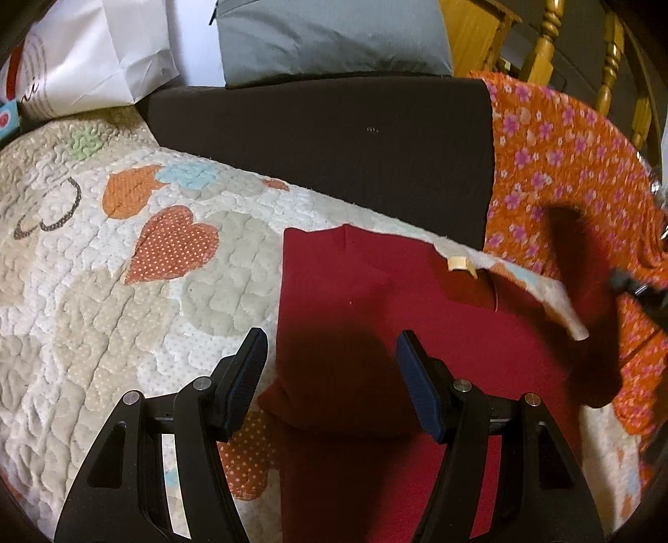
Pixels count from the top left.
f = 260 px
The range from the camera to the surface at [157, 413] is 6.2 cm.
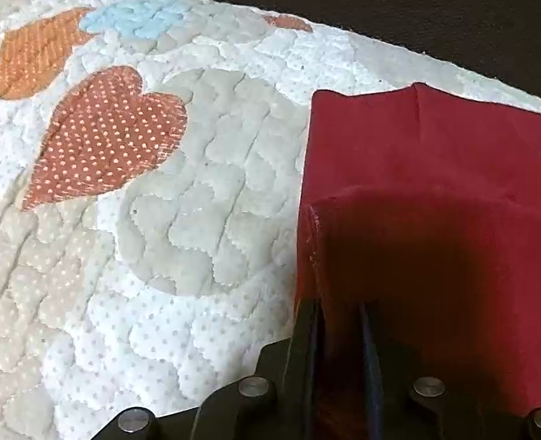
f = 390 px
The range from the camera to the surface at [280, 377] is 8.5 cm.
